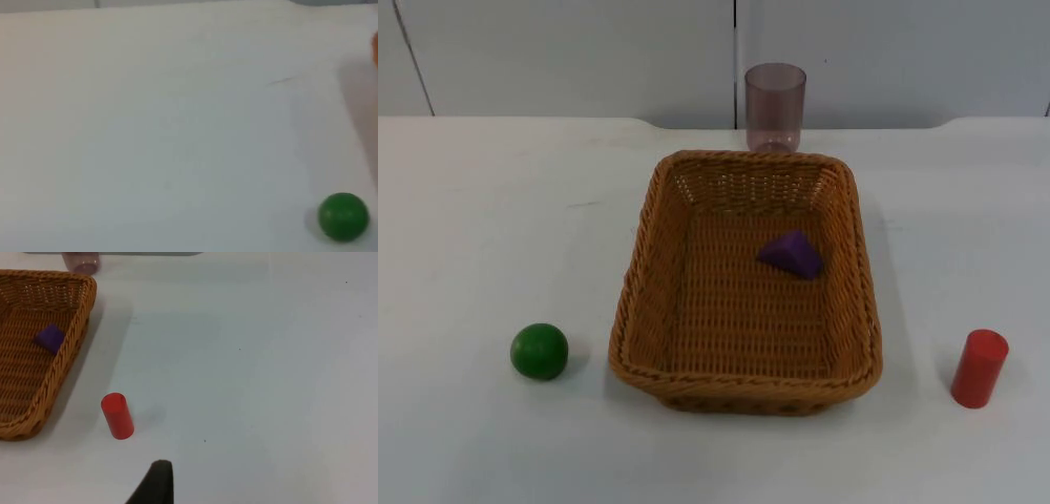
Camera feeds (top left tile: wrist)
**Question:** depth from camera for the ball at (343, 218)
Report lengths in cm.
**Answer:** The depth is 44.0 cm.

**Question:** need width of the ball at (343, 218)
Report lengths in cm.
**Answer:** About 4.5 cm.

